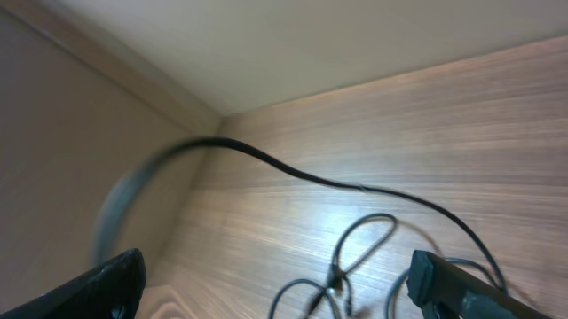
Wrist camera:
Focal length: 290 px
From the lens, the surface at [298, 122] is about 71.2 cm away.
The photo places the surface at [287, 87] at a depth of 74.2 cm.
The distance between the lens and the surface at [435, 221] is 39.5 cm.
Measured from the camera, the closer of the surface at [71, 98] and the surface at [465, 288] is the surface at [465, 288].
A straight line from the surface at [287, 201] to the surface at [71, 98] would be 62.1 cm long.
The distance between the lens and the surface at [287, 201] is 60.5 cm.
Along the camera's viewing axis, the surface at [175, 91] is 90.7 cm out.
